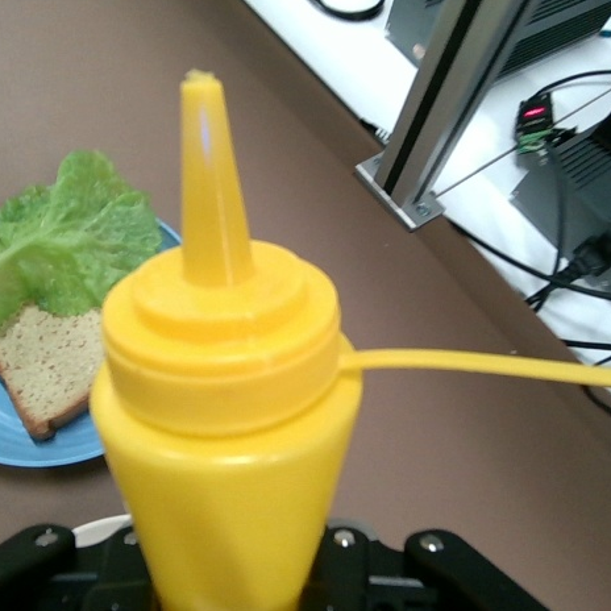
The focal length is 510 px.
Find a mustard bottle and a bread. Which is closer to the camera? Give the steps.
Mustard bottle: at (225, 404), depth ≈ 6.7 cm
Bread: at (46, 357), depth ≈ 33.3 cm
Comparison: 6.7 < 33.3
Closer: mustard bottle
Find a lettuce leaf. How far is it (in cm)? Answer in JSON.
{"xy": [70, 236], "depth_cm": 34.2}
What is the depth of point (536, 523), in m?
0.353
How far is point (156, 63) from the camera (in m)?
0.492
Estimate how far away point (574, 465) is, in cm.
37.5
